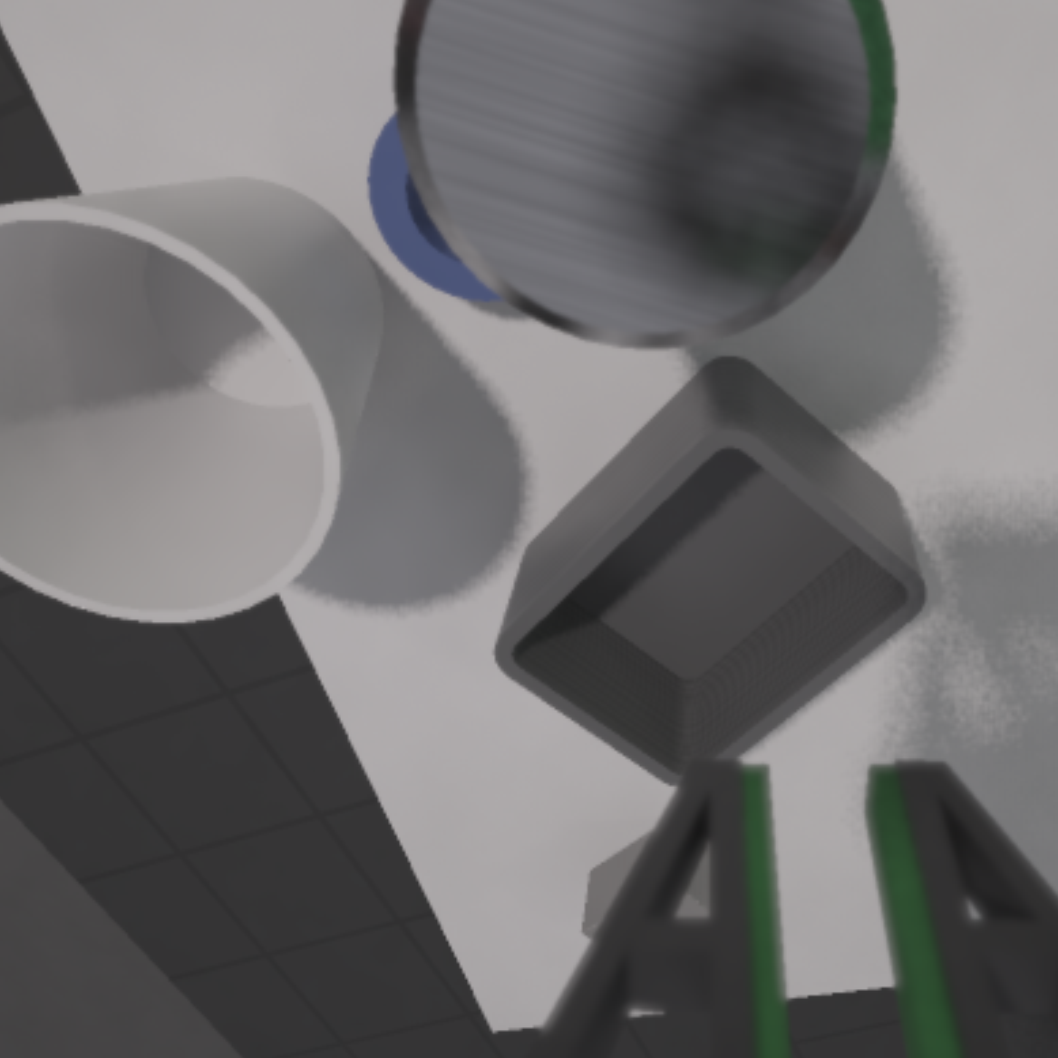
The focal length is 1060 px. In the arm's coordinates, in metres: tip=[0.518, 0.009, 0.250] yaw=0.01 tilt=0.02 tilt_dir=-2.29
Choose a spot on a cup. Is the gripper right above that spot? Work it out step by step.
Cup: pixel (131, 390)
Going straight down, the gripper lands at: (758, 221)
Error right in the image ≈ -0.157 m
Error up in the image ≈ -0.035 m
Image right, in the arm's axes = (cos(yaw), sin(yaw)) = (cos(0.01), sin(0.01)) = (1.000, 0.010)
Image up, in the arm's axes = (-sin(yaw), cos(yaw)) = (-0.010, 1.000)
Move = error right × image right + error up × image up = -0.157 × (1.000, 0.010) + (-0.035) × (-0.010, 1.000) = (-0.157, -0.037) m
New position = tip + move = (0.518, 0.009) + (-0.157, -0.037) = (0.361, -0.028) m
Distance to move = √((-0.157)² + (-0.037)²) = 0.161 m
Lined up (within 0.02 m)? 0.161 ≥ 0.02, so no
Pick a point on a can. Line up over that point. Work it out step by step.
Can: pixel (645, 88)
Going straight down, the gripper lands at: (758, 221)
Error right in the image ≈ -0.019 m
Error up in the image ≈ 0.049 m
Image right, in the arm's axes = (cos(yaw), sin(yaw)) = (cos(0.01), sin(0.01)) = (1.000, 0.010)
Image up, in the arm's axes = (-sin(yaw), cos(yaw)) = (-0.010, 1.000)
Move = error right × image right + error up × image up = -0.019 × (1.000, 0.010) + 0.049 × (-0.010, 1.000) = (-0.019, 0.049) m
New position = tip + move = (0.518, 0.009) + (-0.019, 0.049) = (0.499, 0.058) m
Distance to move = √((-0.019)² + 0.049²) = 0.053 m
Already lined up (within 0.02 m)? 0.053 ≥ 0.02, so no
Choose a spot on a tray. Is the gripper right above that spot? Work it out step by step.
Tray: pixel (711, 577)
Going straight down, the gripper lands at: (758, 221)
Error right in the image ≈ -0.012 m
Error up in the image ≈ -0.104 m
Image right, in the arm's axes = (cos(yaw), sin(yaw)) = (cos(0.01), sin(0.01)) = (1.000, 0.010)
Image up, in the arm's axes = (-sin(yaw), cos(yaw)) = (-0.010, 1.000)
Move = error right × image right + error up × image up = -0.012 × (1.000, 0.010) + (-0.104) × (-0.010, 1.000) = (-0.011, -0.104) m
New position = tip + move = (0.518, 0.009) + (-0.011, -0.104) = (0.507, -0.095) m
Distance to move = √((-0.011)² + (-0.104)²) = 0.105 m
Lined up (within 0.02 m)? 0.105 ≥ 0.02, so no
